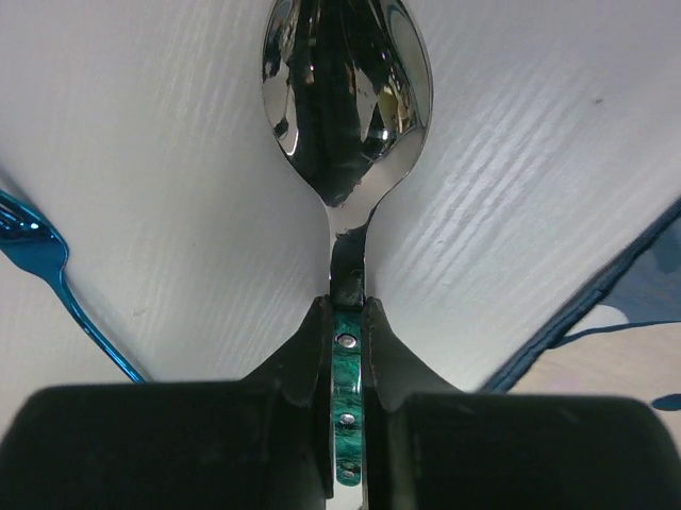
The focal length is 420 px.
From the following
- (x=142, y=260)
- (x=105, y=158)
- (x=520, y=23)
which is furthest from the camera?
(x=142, y=260)

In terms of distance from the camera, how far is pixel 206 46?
4.22 inches

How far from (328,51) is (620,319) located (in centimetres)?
13.5

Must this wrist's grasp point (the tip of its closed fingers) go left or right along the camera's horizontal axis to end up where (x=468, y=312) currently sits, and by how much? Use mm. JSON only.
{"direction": "right", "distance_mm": 44}

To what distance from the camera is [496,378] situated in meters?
0.171

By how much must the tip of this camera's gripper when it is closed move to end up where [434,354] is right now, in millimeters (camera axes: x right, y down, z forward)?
(34, 20, 15)

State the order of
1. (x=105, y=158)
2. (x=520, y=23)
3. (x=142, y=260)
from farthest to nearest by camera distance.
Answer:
(x=142, y=260) > (x=105, y=158) > (x=520, y=23)

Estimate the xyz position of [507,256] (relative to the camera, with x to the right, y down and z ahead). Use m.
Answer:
(0.054, 0.000, 0.138)

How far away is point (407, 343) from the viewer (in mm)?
162

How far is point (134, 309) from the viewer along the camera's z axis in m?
0.159

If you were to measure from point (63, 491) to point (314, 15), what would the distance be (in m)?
0.100

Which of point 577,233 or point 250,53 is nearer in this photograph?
point 250,53

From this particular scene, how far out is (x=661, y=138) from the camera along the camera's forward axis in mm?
114

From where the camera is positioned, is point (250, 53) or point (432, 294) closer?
point (250, 53)

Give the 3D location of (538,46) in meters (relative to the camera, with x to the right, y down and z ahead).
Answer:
(0.048, -0.053, 0.103)

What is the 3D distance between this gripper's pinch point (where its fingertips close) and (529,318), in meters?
0.067

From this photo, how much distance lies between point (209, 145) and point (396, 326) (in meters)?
0.091

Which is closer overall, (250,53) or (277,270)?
(250,53)

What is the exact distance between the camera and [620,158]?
0.118m

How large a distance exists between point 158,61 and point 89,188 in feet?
0.161

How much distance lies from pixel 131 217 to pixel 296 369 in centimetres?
8.8

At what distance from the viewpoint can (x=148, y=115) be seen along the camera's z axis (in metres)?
0.118

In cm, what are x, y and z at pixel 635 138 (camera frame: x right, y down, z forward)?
(8.1, -3.3, 11.5)

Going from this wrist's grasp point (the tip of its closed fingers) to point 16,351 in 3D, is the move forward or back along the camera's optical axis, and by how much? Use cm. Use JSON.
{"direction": "forward", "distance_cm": 2.7}

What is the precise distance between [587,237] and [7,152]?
0.602 ft

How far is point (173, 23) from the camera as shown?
0.343ft

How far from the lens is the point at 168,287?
0.152m
